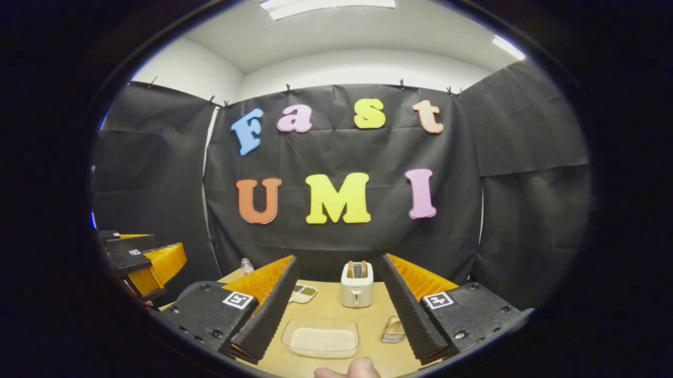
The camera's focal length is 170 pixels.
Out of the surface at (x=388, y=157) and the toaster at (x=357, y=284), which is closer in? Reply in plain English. It looks like the toaster at (x=357, y=284) is nearer.
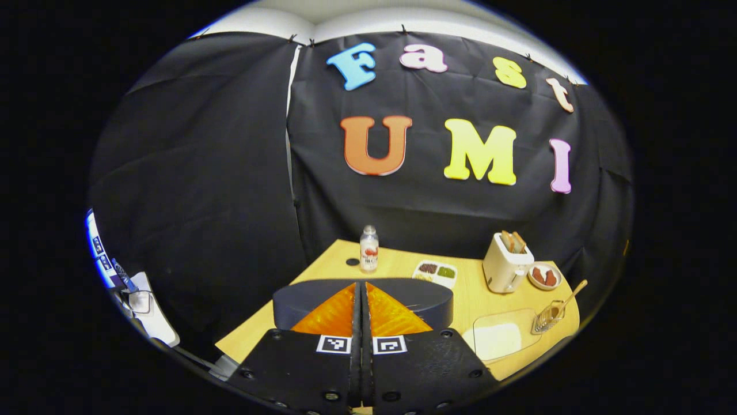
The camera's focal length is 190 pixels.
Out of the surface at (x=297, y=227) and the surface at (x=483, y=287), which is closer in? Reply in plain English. It looks like the surface at (x=483, y=287) is nearer.
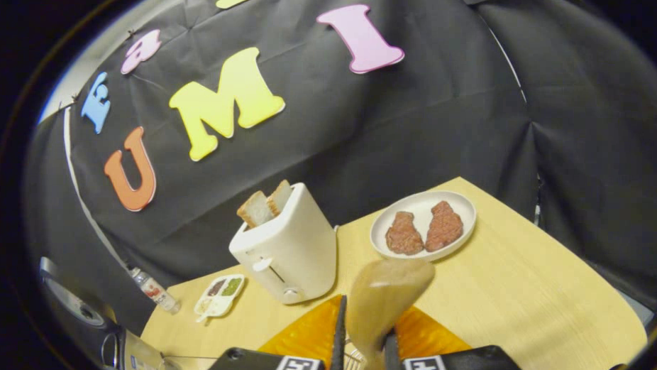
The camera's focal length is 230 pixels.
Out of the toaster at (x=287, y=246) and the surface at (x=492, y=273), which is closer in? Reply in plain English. It looks like the surface at (x=492, y=273) is nearer.
